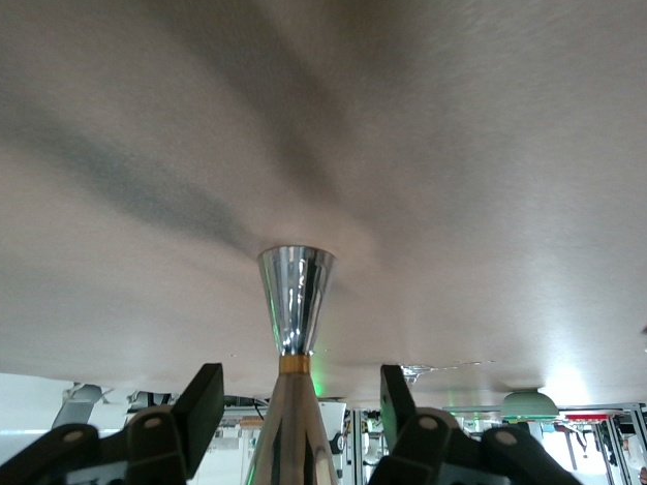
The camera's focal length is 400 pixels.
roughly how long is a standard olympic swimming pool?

50 metres

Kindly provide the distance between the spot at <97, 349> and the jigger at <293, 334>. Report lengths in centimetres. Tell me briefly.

Looks like 34.0 cm.

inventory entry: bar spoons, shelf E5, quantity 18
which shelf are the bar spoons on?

shelf E5

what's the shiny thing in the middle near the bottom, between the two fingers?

it's a metal double-ended jigger.

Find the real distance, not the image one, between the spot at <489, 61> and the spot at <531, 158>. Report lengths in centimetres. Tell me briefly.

I'd say 4.6 cm.

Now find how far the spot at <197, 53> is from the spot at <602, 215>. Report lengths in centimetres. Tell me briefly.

It's about 16.2 cm.

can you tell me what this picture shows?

a shiny jigger with a copper-coloured band stands against a plain greyish surface between two dark gripper fingers, with a green dome-shaped object off to the right and a cluttered workspace behind.

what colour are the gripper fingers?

the gripper fingers are black.

